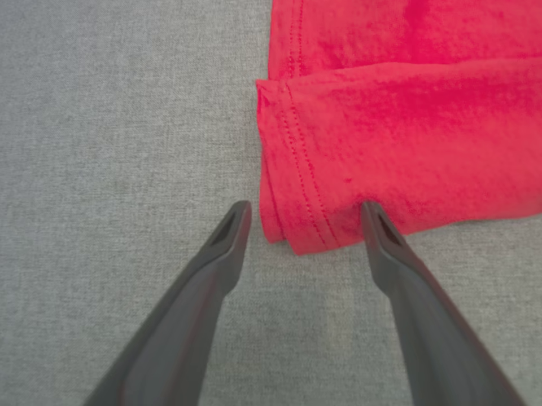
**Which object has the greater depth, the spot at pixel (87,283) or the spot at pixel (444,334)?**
the spot at pixel (87,283)

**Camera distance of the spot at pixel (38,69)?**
about 6.7in

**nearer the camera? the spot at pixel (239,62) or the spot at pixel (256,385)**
the spot at pixel (256,385)

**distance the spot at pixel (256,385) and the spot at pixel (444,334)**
about 3.6in

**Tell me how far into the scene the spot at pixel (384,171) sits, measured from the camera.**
about 4.6in

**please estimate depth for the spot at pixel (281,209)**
about 4.7in

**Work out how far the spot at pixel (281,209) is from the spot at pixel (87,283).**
about 3.9in

